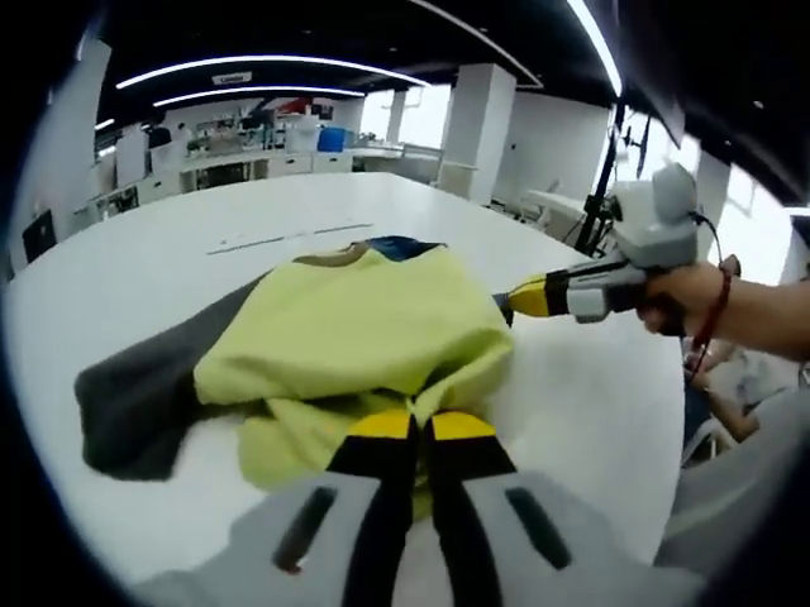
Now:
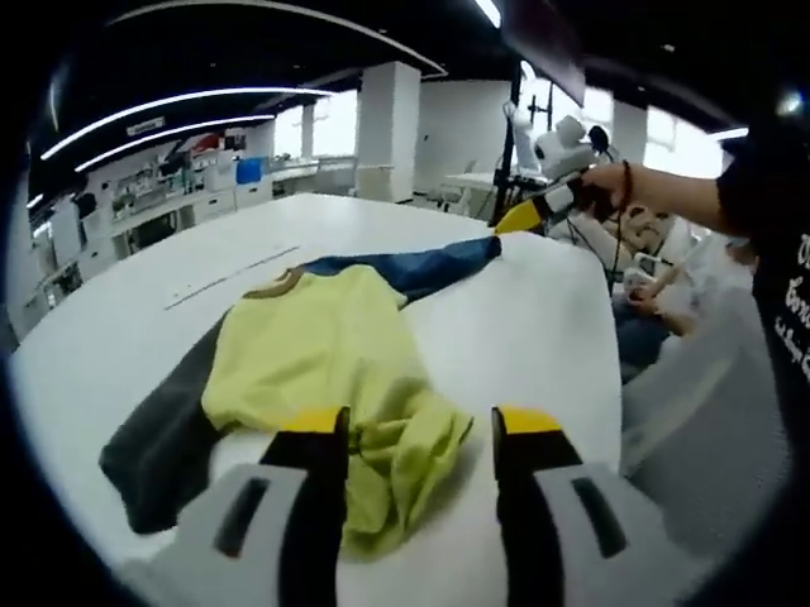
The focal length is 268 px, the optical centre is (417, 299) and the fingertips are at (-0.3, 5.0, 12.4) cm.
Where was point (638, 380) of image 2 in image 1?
[695, 468]
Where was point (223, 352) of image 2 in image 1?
[247, 314]
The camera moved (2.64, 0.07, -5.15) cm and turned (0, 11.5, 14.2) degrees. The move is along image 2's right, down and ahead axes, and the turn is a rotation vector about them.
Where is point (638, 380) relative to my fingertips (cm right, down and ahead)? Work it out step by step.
Same point in image 1: (695, 468)
Lens distortion: too large to triangulate
Depth by eye ≈ 20.9 cm
Right of the camera ≈ 24.4 cm
Down from the camera ≈ 8.9 cm
From the fingertips = (right, down, depth) - fingertips = (24.4, 8.9, 20.9) - (-0.3, 5.0, 12.4) = (24.7, 3.9, 8.5) cm
Is that point where the fingertips would close? no
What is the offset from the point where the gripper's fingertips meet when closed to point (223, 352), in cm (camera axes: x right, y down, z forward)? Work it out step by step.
Same point in image 1: (247, 314)
Lens distortion: too large to triangulate
Depth by eye ≈ 22.3 cm
Right of the camera ≈ -20.4 cm
Down from the camera ≈ 5.6 cm
From the fingertips = (right, down, depth) - fingertips = (-20.4, 5.6, 22.3) - (-0.3, 5.0, 12.4) = (-20.1, 0.6, 9.9) cm
Is that point where the fingertips would close? no
